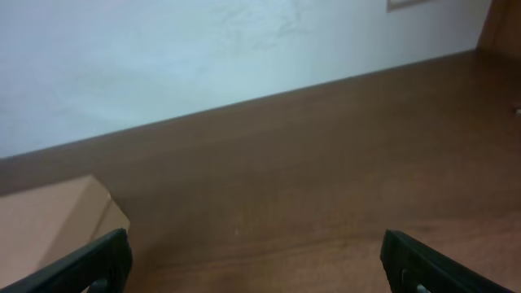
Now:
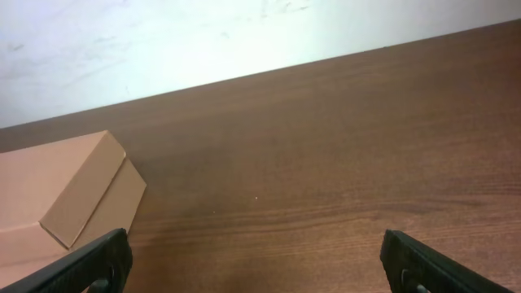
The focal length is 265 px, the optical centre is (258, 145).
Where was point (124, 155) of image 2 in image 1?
[109, 197]
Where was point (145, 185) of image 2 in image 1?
[128, 222]
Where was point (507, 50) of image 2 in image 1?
[452, 82]
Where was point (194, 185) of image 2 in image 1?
[177, 220]
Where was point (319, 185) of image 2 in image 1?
[293, 217]
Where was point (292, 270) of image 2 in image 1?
out of view
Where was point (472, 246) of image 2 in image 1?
hidden
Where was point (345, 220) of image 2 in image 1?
[316, 249]
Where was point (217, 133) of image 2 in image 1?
[198, 165]
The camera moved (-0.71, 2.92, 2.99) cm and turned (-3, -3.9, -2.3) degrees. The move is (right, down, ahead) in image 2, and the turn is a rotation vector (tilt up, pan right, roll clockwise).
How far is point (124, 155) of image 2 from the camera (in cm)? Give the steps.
In image 1: (109, 197)
Lens distortion: small
Corrected for the turn = (109, 197) rotated by (3, 3.9, 2.3) degrees = (131, 176)
Shift in y = 176 - 155 = 21 px
Pixels from centre = 176 - 145 = 31 px
Depth = (focal length · move down - pixels from centre · move ahead) / shift = (265 · 2.92 - 31 · 2.99) / 21 = (773.8 - 92.69) / 21 = 681.11 / 21 = 32.4 cm
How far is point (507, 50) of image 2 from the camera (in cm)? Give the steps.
In image 1: (452, 82)
Lens distortion: small
Corrected for the turn = (452, 82) rotated by (3, 3.9, 2.3) degrees = (487, 72)
Shift in y = 72 - 50 = 22 px
Pixels from centre = 72 - 145 = -73 px
Depth = (focal length · move down - pixels from centre · move ahead) / shift = (265 · 2.92 - (-73) · 2.99) / 22 = (773.8 - (-218.27)) / 22 = 992.07 / 22 = 45.1 cm
